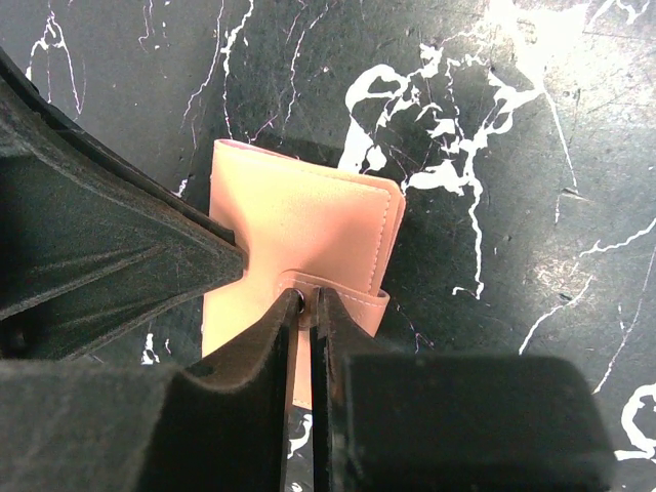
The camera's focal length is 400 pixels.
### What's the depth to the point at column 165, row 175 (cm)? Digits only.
18.1

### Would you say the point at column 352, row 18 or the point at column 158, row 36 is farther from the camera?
point at column 158, row 36

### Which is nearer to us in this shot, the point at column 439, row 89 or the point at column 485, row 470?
point at column 485, row 470

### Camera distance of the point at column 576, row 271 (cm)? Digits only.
13.6

